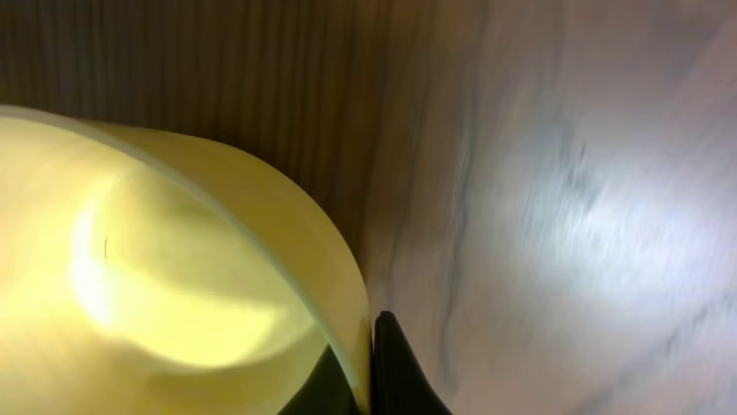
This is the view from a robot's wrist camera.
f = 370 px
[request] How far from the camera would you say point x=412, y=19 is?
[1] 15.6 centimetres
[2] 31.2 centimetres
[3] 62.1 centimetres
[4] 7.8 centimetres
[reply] [4]
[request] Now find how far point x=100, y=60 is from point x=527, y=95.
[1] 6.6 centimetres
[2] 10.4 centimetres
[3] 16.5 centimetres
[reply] [2]
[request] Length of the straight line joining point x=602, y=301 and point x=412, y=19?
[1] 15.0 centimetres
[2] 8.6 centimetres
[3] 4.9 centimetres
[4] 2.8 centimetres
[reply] [2]
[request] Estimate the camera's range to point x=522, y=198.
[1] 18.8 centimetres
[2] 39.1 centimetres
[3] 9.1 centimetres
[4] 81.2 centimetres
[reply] [3]
